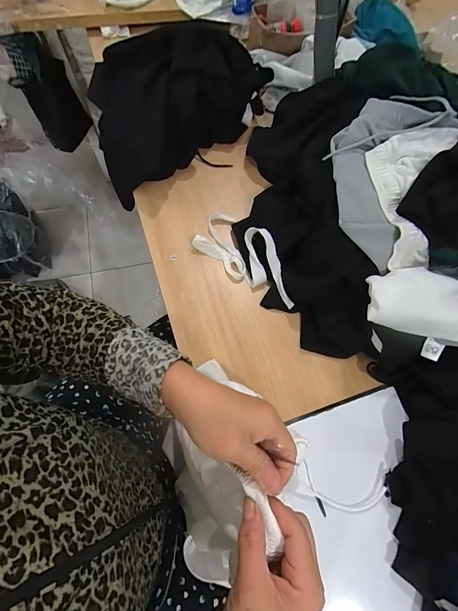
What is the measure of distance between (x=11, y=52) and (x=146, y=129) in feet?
5.29

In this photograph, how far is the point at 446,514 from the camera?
373mm

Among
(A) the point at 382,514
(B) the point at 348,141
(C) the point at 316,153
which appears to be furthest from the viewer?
(C) the point at 316,153

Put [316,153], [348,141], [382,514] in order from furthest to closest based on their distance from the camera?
[316,153], [348,141], [382,514]

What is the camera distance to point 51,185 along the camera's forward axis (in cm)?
125.4

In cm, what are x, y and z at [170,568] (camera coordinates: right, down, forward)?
(-8.1, 36.6, 42.1)

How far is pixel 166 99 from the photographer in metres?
0.60

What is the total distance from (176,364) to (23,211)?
52.21 inches

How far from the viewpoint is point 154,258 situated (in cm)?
57.7

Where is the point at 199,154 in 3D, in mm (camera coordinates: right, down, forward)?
(-65, -334, 669)

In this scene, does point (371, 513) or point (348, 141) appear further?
point (348, 141)

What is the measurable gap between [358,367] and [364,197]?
282mm

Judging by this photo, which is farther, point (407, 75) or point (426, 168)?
point (407, 75)

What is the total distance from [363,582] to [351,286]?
16.29 inches

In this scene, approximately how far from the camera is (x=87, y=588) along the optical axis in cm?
21.0

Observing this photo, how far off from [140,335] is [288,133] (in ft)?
1.80

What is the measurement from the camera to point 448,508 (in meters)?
0.37

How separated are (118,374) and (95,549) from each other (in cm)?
13.0

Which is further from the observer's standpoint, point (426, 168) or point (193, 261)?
point (193, 261)

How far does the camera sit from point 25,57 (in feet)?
4.90

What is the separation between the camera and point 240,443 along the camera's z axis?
0.782 feet

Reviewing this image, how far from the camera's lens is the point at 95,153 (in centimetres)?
143.3

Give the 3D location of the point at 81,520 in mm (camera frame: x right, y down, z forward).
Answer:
(-111, 162, 227)
